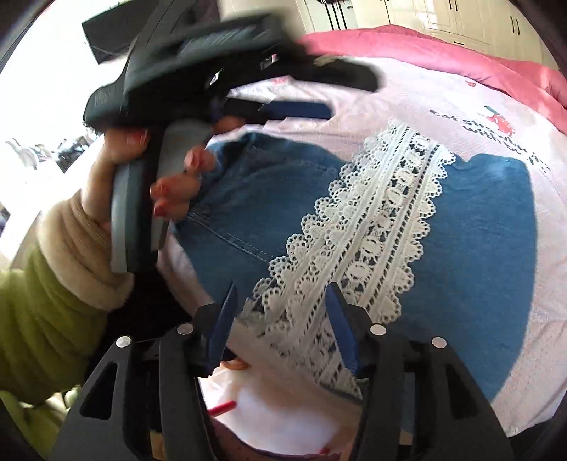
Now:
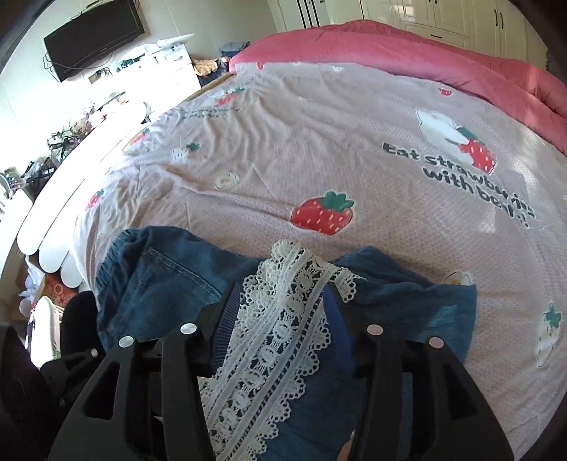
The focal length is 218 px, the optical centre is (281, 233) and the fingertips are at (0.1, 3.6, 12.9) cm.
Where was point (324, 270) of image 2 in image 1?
[426, 148]
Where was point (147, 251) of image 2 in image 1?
[249, 149]
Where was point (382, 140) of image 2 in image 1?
[428, 108]
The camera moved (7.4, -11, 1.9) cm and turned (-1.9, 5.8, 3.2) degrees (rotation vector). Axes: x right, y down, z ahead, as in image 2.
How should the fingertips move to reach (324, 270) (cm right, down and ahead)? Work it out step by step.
Same point in image 1: (426, 148)
Lens distortion: too large to triangulate
Depth ≈ 14.4 cm
Right of the camera = (x − centre x) × depth / focal length = (324 − 281) × 14.4 / 218 = 2.8 cm
Down from the camera = (y − centre y) × depth / focal length = (270 − 233) × 14.4 / 218 = 2.4 cm
Offset = (right, down, depth) − fingertips = (2.8, 2.4, 14.4) − (0.1, 3.6, 12.9) = (2.7, -1.2, 1.5) cm
Between the fingers? no
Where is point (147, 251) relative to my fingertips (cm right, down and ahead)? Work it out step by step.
Same point in image 1: (249, 149)
Lens distortion: too large to triangulate
Depth ≈ 18.5 cm
Right of the camera ≈ -13.2 cm
Down from the camera ≈ 1.7 cm
Offset = (right, down, depth) − fingertips = (-13.2, 1.7, 18.5) − (0.1, 3.6, 12.9) = (-13.3, -1.9, 5.6) cm
Between the fingers? no
